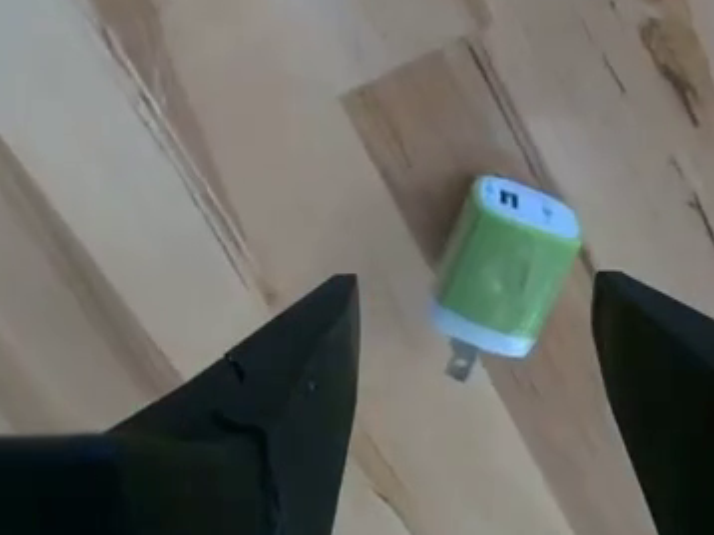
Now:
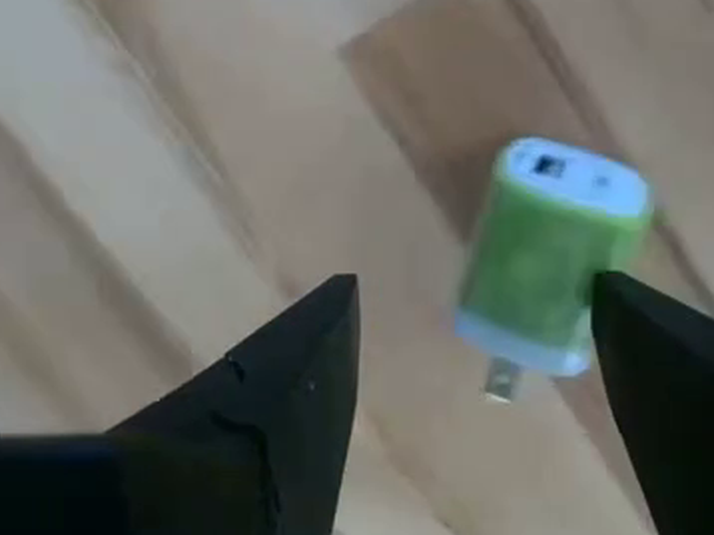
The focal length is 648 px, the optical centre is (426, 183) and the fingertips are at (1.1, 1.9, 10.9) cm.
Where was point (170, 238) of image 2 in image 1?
[157, 247]
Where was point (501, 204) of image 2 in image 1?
[478, 226]
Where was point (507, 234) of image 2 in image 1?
[481, 248]
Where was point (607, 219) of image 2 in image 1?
[555, 239]
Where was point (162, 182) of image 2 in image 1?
[158, 196]
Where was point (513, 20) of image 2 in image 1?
[483, 88]
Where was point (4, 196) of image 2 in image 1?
out of view
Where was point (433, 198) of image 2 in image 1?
[405, 219]
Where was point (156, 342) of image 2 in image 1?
[125, 344]
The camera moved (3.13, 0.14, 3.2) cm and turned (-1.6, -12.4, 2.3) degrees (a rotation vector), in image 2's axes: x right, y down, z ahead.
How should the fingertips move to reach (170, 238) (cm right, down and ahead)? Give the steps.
Match in image 1: (157, 247)
Lens distortion: small
With the camera's turn undone = (157, 247) rotated by (1.6, 12.4, -2.3) degrees = (313, 233)
Parallax in x = 313 - 170 = 143 px
Pixels from centre = 313 - 426 = -113 px
Depth = (focal length × move right - pixels from centre × move ahead) / parallax = (648 × 3.13 - (-113) × 3.2) / 143 = (2028.24 - (-361.6)) / 143 = 2389.84 / 143 = 16.7 cm
Right of the camera = (x - centre x) × depth / focal length = (170 - 426) × 16.7 / 648 = -6.6 cm
Down from the camera = (y - centre y) × depth / focal length = (238 - 183) × 16.7 / 648 = 1.4 cm
From the fingertips = (right, down, depth) - fingertips = (-6.6, 1.4, 16.7) - (1.1, 1.9, 10.9) = (-7.7, -0.5, 5.8) cm
Would closing now pinch that exact spot? no
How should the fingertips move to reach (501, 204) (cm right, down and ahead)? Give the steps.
Match in image 1: (478, 226)
Lens distortion: small
With the camera's turn undone = (478, 226) rotated by (1.6, 12.4, -2.3) degrees = (625, 204)
Parallax in x = 625 - 501 = 124 px
Pixels from centre = 625 - 426 = 199 px
Depth = (focal length × move right - pixels from centre × move ahead) / parallax = (648 × 3.13 - 199 × 3.2) / 124 = (2028.24 - 636.8) / 124 = 1391.44 / 124 = 11.2 cm
Right of the camera = (x - centre x) × depth / focal length = (501 - 426) × 11.2 / 648 = 1.3 cm
Down from the camera = (y - centre y) × depth / focal length = (204 - 183) × 11.2 / 648 = 0.4 cm
From the fingertips = (right, down, depth) - fingertips = (1.3, 0.4, 11.2) - (1.1, 1.9, 10.9) = (0.2, -1.5, 0.3) cm
Would closing now pinch that exact spot? maybe
